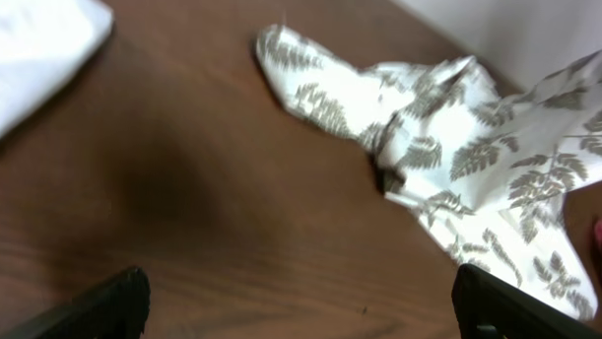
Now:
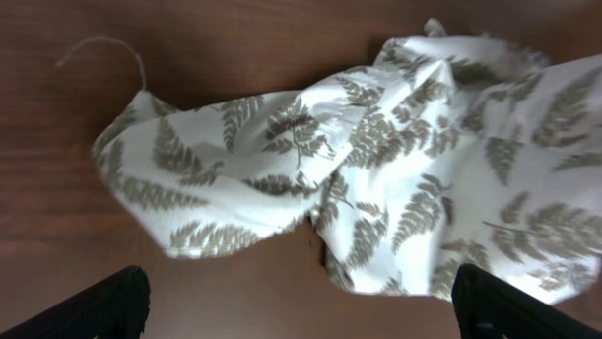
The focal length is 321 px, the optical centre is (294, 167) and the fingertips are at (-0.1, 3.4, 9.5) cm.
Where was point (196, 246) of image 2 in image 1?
[311, 103]
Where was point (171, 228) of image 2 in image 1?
[299, 83]
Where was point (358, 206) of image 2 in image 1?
[413, 138]
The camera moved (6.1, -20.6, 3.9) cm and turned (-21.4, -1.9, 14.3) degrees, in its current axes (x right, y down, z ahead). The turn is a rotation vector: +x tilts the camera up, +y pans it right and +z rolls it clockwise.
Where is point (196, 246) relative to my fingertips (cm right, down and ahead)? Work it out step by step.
Same point in image 1: (311, 103)
Lens distortion: small
Corrected for the turn = (311, 103) rotated by (21.4, 1.9, -14.3) degrees = (290, -42)
Disparity in y = -42 - 246 = -288 px
Pixels from centre = -42 - 167 = -209 px
Depth = (focal length · move down - pixels from centre · move ahead) / disparity = (321 · (-20.6) - (-209) · 3.9) / (-288) = (-6612.6 - (-815.1)) / (-288) = -5797.5 / (-288) = 20.1 cm
Right of the camera = (x - centre x) · depth / focal length = (196 - 294) · 20.1 / 321 = -6.1 cm
Down from the camera = (y - centre y) · depth / focal length = (246 - 167) · 20.1 / 321 = 4.9 cm
Offset = (right, down, depth) - fingertips = (-6.1, 4.9, 20.1) - (-0.1, 3.4, 9.5) = (-6.0, 1.5, 10.6) cm
Would the fingertips close on that exact spot? no
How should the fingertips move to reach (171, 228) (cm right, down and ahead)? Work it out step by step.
Same point in image 1: (299, 83)
Lens distortion: small
Corrected for the turn = (299, 83) rotated by (21.4, 1.9, -14.3) degrees = (270, -65)
Disparity in y = -65 - 228 = -293 px
Pixels from centre = -65 - 167 = -232 px
Depth = (focal length · move down - pixels from centre · move ahead) / disparity = (321 · (-20.6) - (-232) · 3.9) / (-293) = (-6612.6 - (-904.8)) / (-293) = -5707.8 / (-293) = 19.5 cm
Right of the camera = (x - centre x) · depth / focal length = (171 - 294) · 19.5 / 321 = -7.5 cm
Down from the camera = (y - centre y) · depth / focal length = (228 - 167) · 19.5 / 321 = 3.7 cm
Offset = (right, down, depth) - fingertips = (-7.5, 3.7, 19.5) - (-0.1, 3.4, 9.5) = (-7.4, 0.3, 10.0) cm
Would the fingertips close on that exact spot? no
